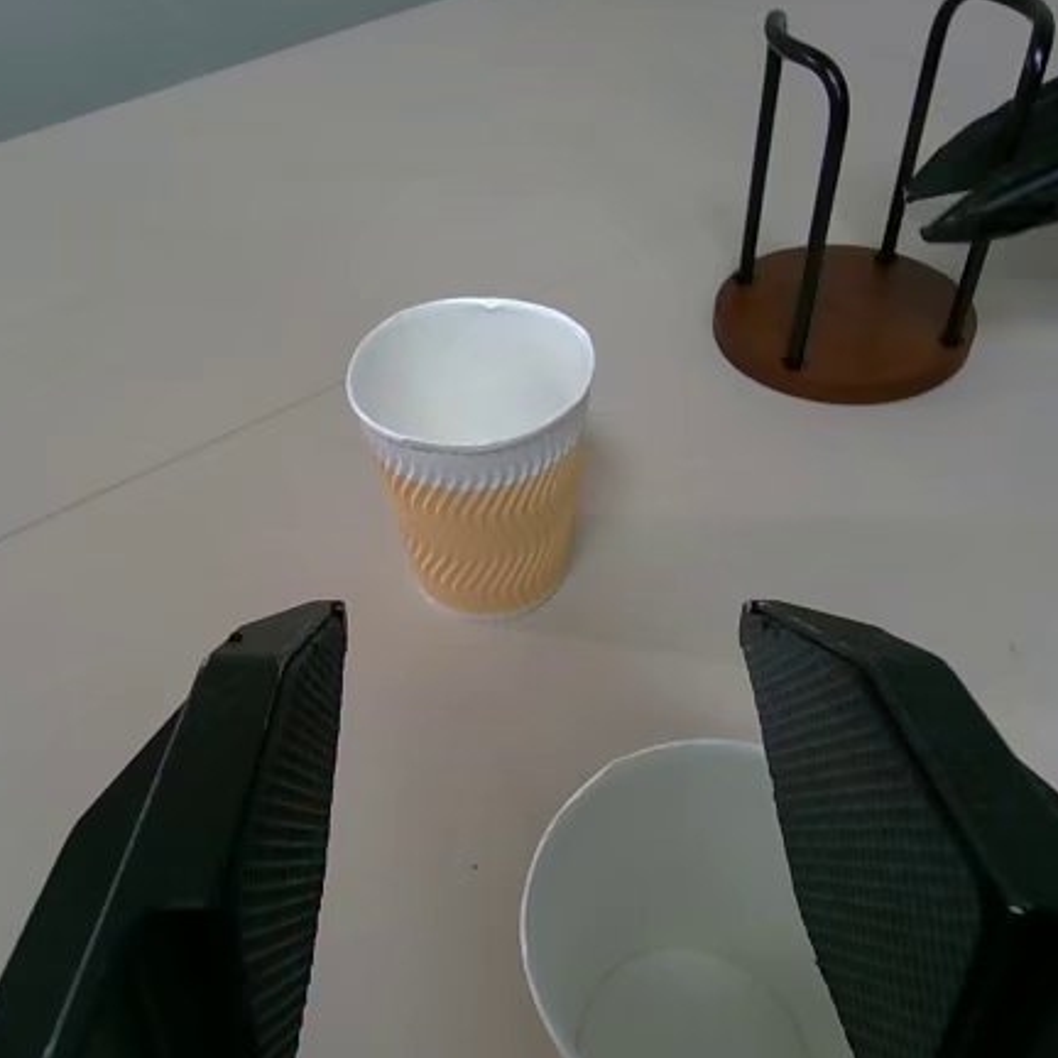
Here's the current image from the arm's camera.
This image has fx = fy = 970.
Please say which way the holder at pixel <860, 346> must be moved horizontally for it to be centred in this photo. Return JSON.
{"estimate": "left"}
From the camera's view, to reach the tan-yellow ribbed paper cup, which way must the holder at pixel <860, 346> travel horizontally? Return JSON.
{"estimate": "left"}
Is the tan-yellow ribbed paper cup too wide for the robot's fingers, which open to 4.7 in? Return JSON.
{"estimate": false}
